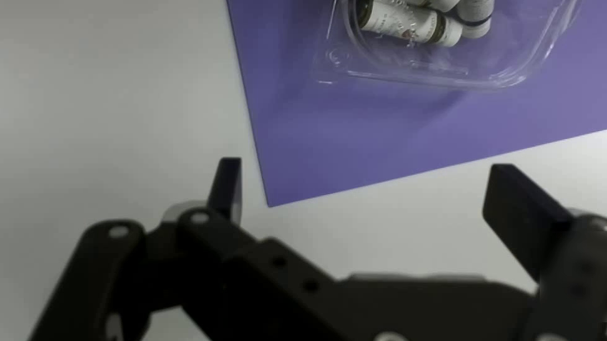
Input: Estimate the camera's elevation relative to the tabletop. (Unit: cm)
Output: approx. 32.4cm
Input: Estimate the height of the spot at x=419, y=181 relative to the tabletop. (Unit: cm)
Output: approx. 0.0cm
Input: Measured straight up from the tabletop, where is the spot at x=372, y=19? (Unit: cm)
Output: approx. 2.6cm
